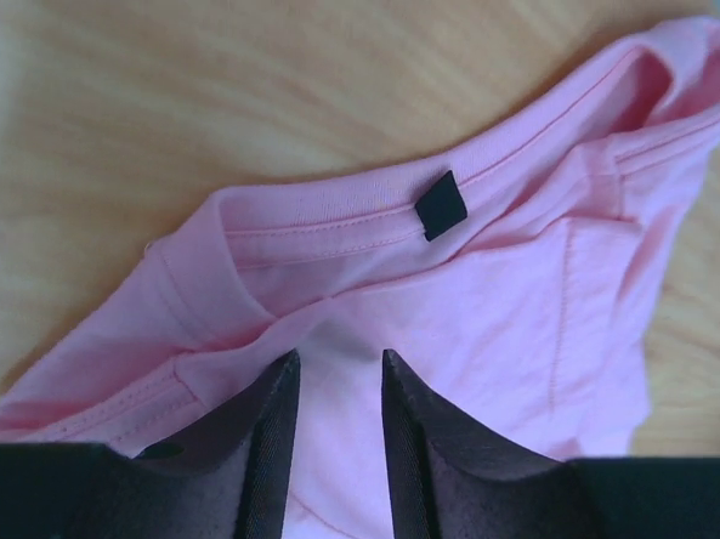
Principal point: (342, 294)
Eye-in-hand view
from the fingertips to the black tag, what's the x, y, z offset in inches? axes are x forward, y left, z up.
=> [-0.2, -1.2, 1.8]
